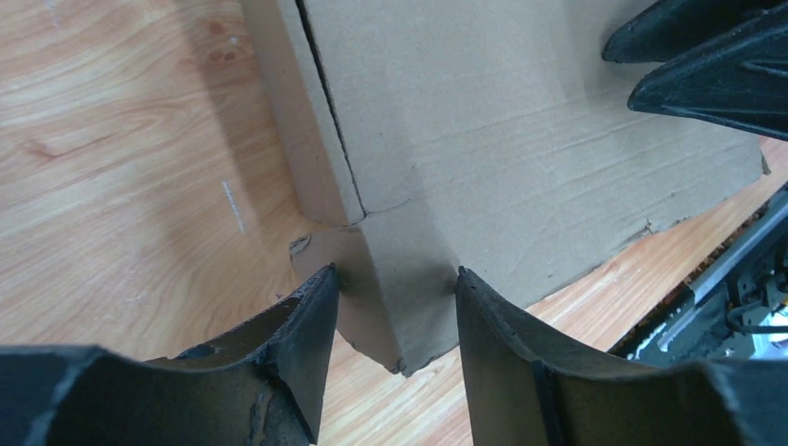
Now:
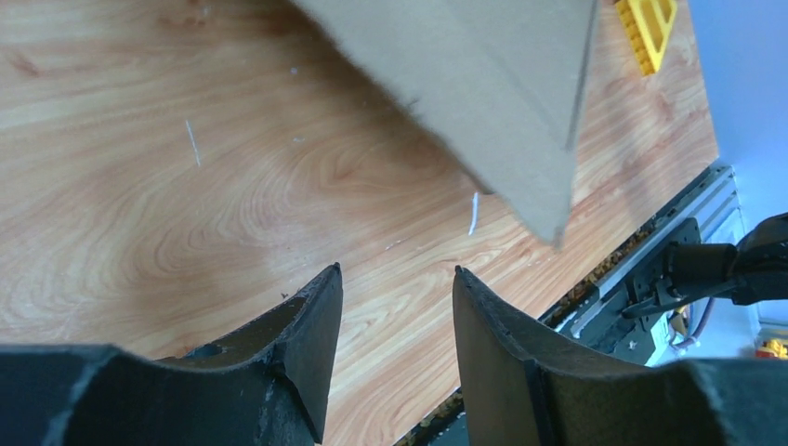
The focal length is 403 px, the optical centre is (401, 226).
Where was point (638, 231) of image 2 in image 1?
[748, 219]
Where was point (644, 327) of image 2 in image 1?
[744, 331]
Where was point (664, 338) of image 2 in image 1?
[767, 340]
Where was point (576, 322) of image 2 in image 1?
[665, 335]
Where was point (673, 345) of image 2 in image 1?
[776, 344]
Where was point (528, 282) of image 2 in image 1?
[613, 299]
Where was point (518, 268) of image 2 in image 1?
[602, 287]
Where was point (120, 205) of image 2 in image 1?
[162, 290]
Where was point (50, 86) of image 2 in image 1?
[70, 169]
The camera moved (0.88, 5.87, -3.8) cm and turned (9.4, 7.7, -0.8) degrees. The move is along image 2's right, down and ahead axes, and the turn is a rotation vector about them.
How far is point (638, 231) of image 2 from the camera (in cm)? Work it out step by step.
Same point in image 1: (748, 219)
Lens distortion: small
Corrected for the turn = (748, 219) rotated by (-9.4, -7.7, 0.8) degrees = (666, 287)
Shift in y = 287 - 231 = 56 px
Pixels from centre = 287 - 226 = 61 px
Depth = (focal length * move down - pixels from centre * move ahead) / shift = (403 * 5.87 - 61 * (-3.8)) / 56 = (2365.61 - (-231.8)) / 56 = 2597.41 / 56 = 46.4 cm
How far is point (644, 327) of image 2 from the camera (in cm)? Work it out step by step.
Same point in image 1: (744, 331)
Lens distortion: small
Corrected for the turn = (744, 331) rotated by (-9.4, -7.7, 0.8) degrees = (673, 395)
Shift in y = 395 - 327 = 68 px
Pixels from centre = 395 - 226 = 169 px
Depth = (focal length * move down - pixels from centre * move ahead) / shift = (403 * 5.87 - 169 * (-3.8)) / 68 = (2365.61 - (-642.2)) / 68 = 3007.81 / 68 = 44.2 cm
